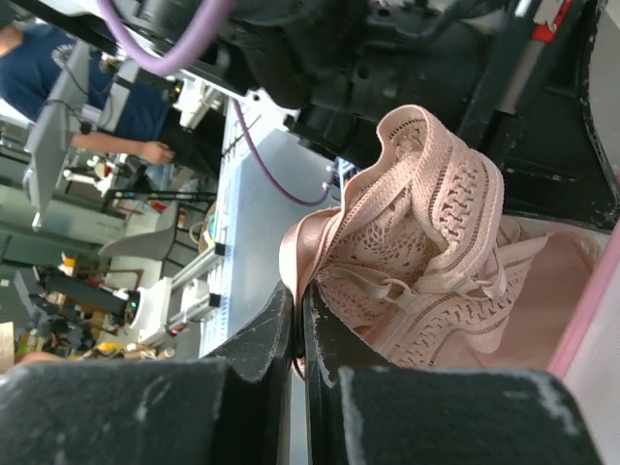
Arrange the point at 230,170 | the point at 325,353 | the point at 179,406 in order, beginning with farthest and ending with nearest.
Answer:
1. the point at 230,170
2. the point at 325,353
3. the point at 179,406

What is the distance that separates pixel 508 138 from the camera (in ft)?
0.563

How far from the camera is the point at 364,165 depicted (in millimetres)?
514

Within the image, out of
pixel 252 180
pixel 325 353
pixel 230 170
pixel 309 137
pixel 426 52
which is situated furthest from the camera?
pixel 230 170

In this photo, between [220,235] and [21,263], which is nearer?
[220,235]

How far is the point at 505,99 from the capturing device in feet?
0.522

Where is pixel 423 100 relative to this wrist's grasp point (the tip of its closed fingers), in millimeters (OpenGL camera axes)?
(57, 83, -27)

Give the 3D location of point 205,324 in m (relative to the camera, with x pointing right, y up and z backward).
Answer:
(-0.231, -0.196, -0.841)

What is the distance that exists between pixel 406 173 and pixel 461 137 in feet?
0.181

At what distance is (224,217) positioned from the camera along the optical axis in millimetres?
919

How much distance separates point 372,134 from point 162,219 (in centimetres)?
273.3

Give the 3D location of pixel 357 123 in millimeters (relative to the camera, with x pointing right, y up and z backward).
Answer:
(58, 136, -459)

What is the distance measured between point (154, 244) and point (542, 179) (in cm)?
275.9

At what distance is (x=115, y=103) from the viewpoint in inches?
29.12

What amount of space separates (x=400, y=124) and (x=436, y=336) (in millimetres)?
83

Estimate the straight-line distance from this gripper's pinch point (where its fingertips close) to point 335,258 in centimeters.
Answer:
2.0

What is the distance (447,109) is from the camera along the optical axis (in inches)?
6.90

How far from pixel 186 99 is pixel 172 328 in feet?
2.588

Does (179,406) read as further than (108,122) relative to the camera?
No

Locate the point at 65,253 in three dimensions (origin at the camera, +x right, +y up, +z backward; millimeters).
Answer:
(-2822, -203, -4337)

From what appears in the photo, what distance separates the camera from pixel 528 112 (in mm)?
165

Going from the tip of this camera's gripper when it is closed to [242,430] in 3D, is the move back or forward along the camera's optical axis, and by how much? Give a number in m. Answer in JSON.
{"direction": "back", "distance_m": 0.111}

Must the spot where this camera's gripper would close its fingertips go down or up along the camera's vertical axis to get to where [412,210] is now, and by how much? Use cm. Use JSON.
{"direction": "up", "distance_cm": 2.9}

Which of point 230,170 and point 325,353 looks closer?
point 325,353

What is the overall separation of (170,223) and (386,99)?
2.749m

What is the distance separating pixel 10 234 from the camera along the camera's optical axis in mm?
4027

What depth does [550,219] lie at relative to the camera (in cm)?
20.0
